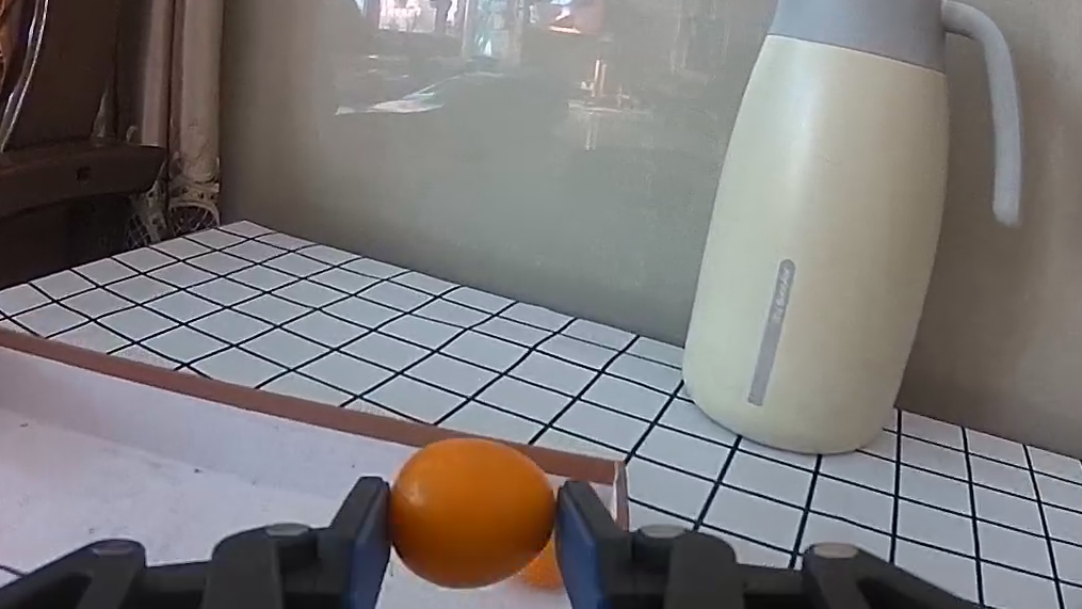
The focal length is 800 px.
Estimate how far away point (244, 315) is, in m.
0.52
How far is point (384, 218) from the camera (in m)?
0.69
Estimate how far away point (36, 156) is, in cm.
58.1
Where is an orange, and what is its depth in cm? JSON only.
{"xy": [472, 507], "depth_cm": 13.3}
